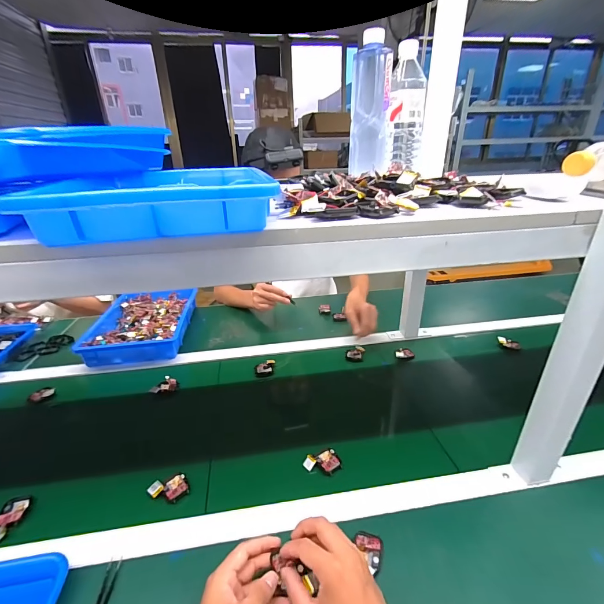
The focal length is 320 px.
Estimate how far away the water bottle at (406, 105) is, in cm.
58.1
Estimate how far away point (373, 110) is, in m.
0.526
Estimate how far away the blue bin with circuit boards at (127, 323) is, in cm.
97.7
